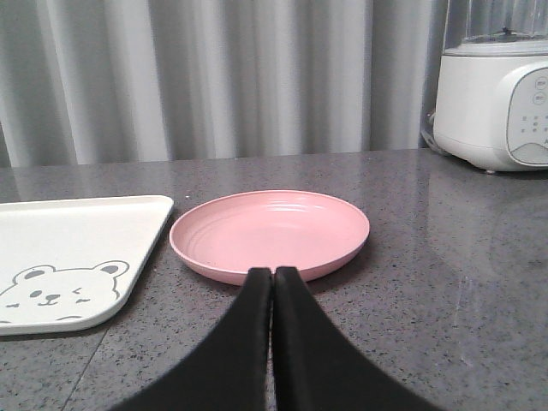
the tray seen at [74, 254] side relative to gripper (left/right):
left
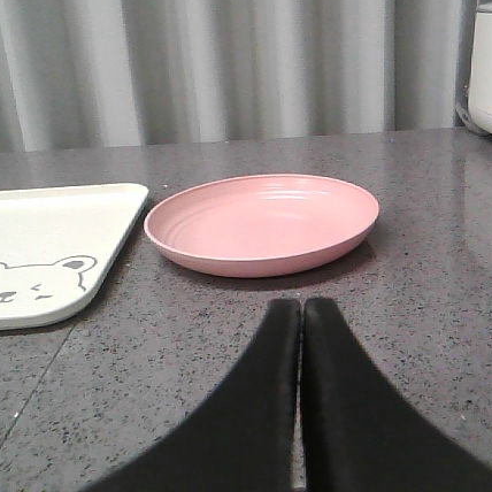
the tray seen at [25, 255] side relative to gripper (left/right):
left
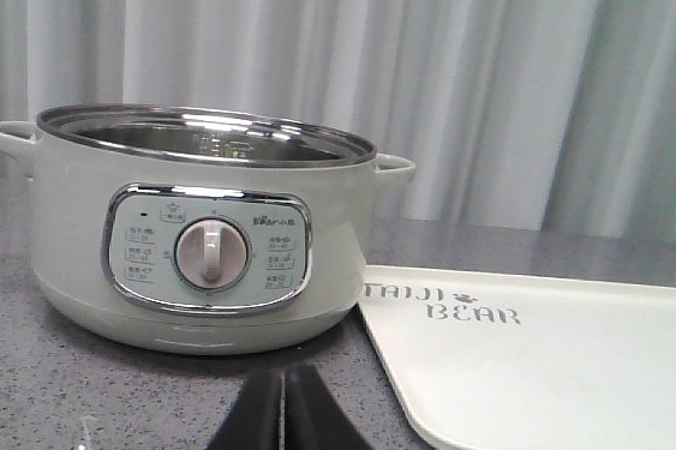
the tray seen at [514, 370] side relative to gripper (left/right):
right
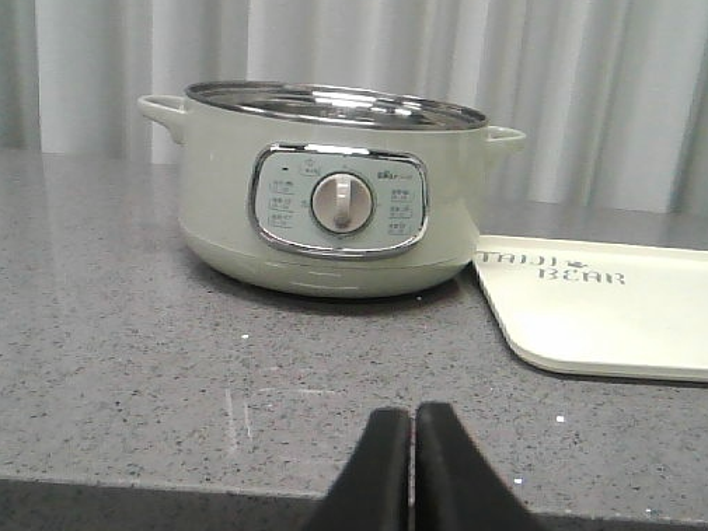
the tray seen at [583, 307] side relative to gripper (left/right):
right
